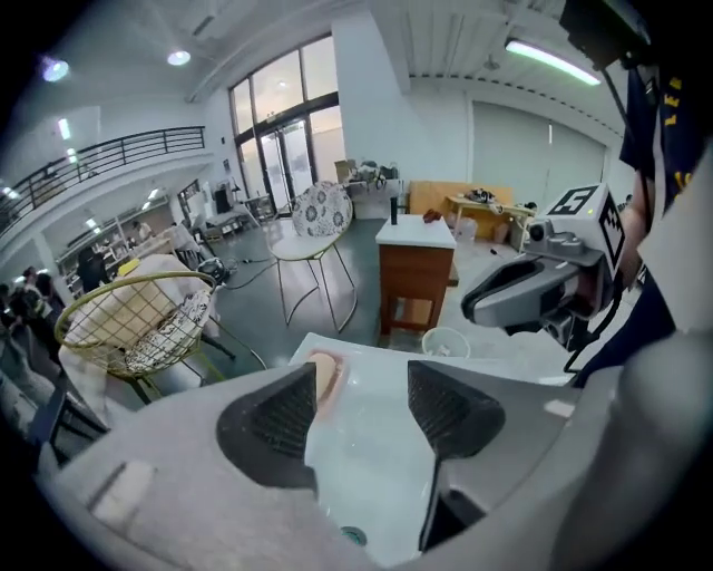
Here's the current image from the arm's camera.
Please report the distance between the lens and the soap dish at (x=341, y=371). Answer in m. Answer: About 0.275 metres.
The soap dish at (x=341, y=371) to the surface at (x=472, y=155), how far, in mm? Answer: I'd say 3638 millimetres.
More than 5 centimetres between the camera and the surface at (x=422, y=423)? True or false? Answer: true
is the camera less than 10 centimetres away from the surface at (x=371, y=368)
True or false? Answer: false
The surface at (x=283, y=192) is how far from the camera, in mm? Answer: About 3906 millimetres from the camera.
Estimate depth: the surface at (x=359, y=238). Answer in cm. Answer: Depth: 228.7 centimetres.
